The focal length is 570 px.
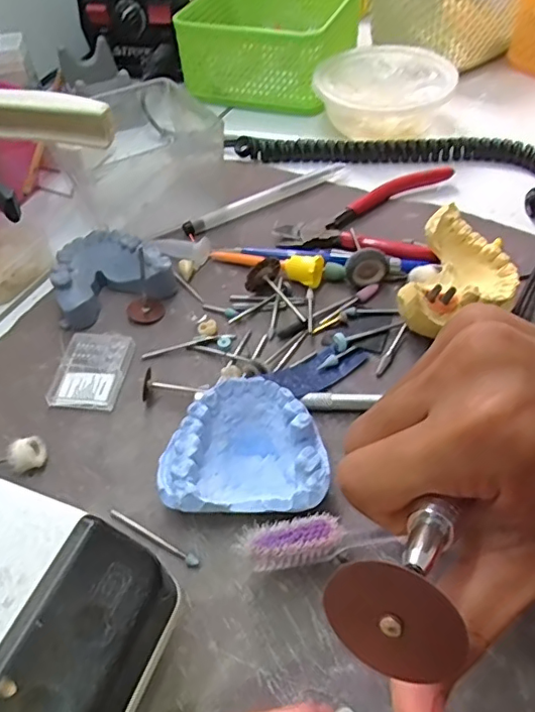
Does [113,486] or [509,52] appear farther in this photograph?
[509,52]

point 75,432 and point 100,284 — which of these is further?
point 100,284

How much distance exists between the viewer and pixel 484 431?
14.5 cm

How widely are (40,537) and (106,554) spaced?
0.066 ft

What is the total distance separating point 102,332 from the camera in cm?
31.5

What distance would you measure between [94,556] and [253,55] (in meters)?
0.416

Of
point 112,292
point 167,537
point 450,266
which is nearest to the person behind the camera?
point 167,537

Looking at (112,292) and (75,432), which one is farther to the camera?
(112,292)

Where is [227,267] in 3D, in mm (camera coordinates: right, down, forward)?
(-24, -54, 348)

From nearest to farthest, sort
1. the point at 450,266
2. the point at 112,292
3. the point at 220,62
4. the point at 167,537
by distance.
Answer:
the point at 167,537
the point at 450,266
the point at 112,292
the point at 220,62

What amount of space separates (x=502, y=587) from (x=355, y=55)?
42.2 cm

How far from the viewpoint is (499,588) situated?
0.158m

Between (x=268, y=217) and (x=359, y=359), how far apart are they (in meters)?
0.140

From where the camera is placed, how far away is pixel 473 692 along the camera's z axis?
196 mm

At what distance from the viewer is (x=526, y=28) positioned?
47.8 centimetres

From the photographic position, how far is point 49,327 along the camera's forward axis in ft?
1.062

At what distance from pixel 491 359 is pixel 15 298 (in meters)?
0.287

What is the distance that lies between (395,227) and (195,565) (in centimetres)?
24.5

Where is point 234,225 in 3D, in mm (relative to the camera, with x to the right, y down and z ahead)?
(-22, -88, 382)

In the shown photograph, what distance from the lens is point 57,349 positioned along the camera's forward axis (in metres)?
0.312

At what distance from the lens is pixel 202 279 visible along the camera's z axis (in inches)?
13.61

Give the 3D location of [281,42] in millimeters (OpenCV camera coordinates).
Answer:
(11, -243, 440)

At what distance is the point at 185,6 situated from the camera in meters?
0.481
